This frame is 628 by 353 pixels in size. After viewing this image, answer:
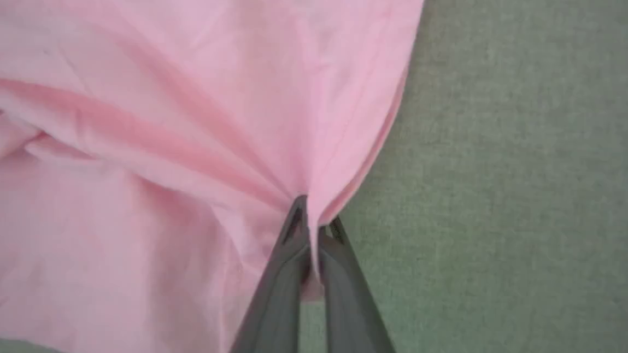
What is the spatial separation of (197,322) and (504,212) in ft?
0.438

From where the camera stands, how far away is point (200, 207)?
0.119m

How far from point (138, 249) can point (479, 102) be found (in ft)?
0.511

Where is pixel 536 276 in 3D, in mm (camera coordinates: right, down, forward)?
(88, 40, 105)

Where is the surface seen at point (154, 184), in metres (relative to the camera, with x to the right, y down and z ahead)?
(-0.069, 0.003, 0.115)

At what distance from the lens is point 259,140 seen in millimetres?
113

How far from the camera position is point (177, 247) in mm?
117

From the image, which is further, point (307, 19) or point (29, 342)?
point (29, 342)

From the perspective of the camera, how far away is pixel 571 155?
105 millimetres

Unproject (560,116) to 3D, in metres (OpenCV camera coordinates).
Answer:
(0.100, -0.024, 0.106)

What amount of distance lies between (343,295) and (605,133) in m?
0.127

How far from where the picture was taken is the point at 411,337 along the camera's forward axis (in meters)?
0.108

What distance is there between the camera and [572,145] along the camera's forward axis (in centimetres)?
10.5

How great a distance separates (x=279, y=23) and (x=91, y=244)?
0.428ft

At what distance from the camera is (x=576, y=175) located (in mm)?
105

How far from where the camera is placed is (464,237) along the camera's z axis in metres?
0.108

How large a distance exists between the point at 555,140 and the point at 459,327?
8.4 centimetres

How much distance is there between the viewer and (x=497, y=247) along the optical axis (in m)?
0.107

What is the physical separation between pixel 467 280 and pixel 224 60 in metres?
0.134
